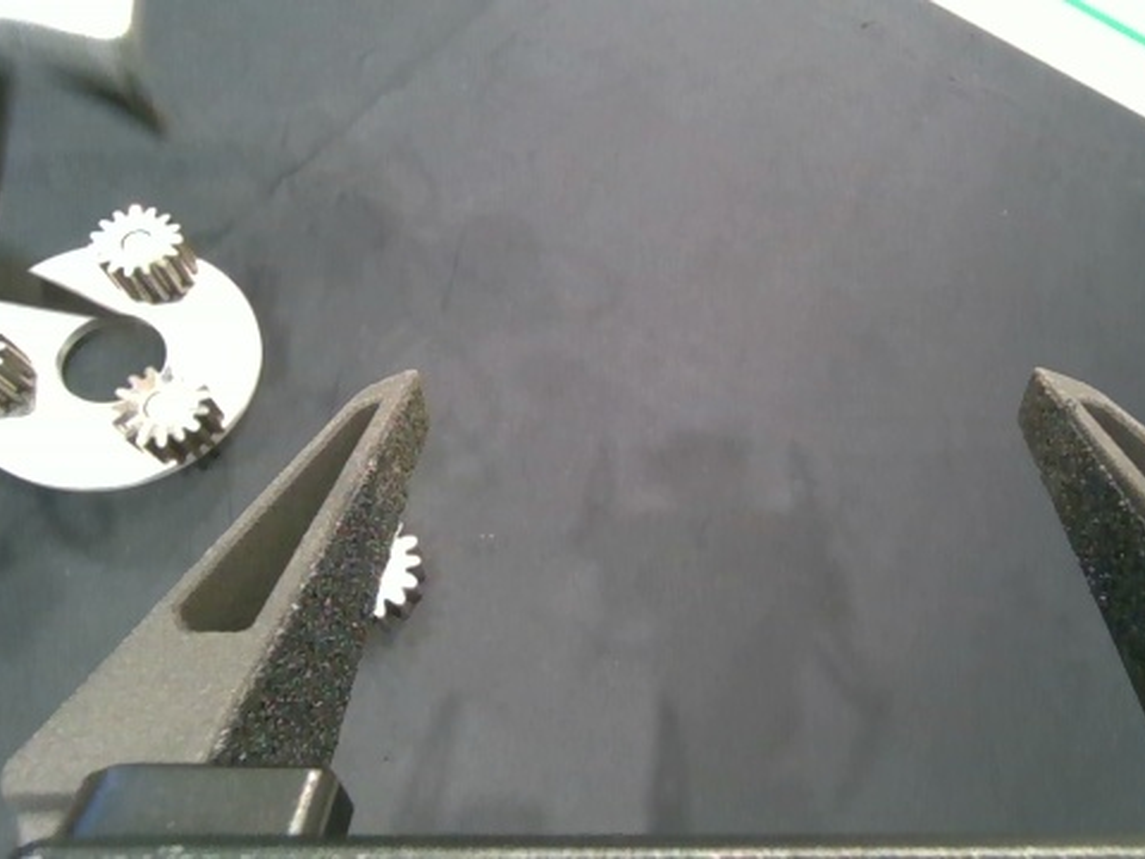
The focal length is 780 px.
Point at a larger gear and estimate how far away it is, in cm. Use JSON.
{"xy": [146, 258], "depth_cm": 38.6}
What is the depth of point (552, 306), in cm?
45.9
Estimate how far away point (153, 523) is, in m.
0.374
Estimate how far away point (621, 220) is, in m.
0.493
